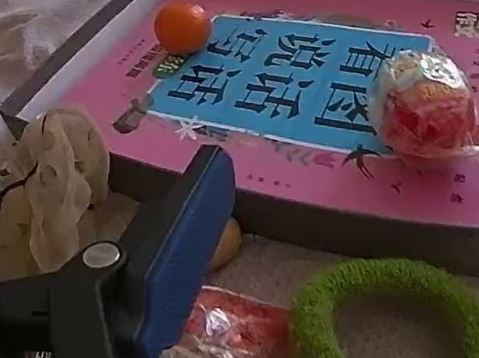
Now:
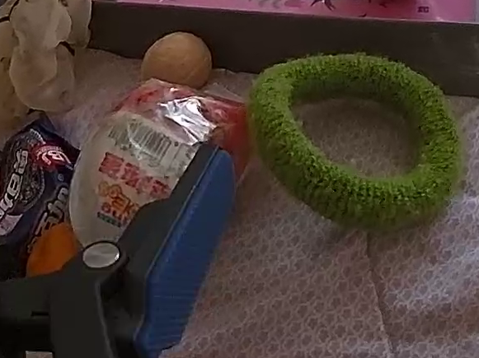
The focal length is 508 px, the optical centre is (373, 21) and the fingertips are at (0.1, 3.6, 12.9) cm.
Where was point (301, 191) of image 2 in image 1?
out of view
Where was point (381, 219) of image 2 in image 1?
out of view
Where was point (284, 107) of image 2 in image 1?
[329, 336]
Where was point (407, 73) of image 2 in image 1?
[449, 284]
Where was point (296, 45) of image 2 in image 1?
[331, 231]
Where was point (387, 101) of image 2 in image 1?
[425, 304]
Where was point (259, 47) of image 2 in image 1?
[290, 223]
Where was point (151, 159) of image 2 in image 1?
out of view
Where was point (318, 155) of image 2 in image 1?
out of view
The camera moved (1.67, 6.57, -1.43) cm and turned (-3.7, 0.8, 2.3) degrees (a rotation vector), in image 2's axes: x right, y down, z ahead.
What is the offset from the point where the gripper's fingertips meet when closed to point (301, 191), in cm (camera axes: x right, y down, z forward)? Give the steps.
Same point in image 1: out of view, so can't triangulate
Depth by eye ≈ 14.7 cm
Right of the camera ≈ -2.2 cm
Down from the camera ≈ 5.2 cm
From the fingertips = (right, down, depth) − fingertips = (-2.2, 5.2, 14.7) − (0.1, 3.6, 12.9) = (-2.3, 1.6, 1.8) cm
Would closing now pinch that exact spot? no
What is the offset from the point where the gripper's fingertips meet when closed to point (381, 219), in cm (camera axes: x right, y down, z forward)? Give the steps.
Same point in image 1: out of view, so can't triangulate
Depth by eye ≈ 14.6 cm
Right of the camera ≈ 0.2 cm
Down from the camera ≈ 6.0 cm
From the fingertips = (right, down, depth) − fingertips = (0.2, 6.0, 14.6) − (0.1, 3.6, 12.9) = (0.1, 2.4, 1.7) cm
Would closing now pinch that exact spot? no
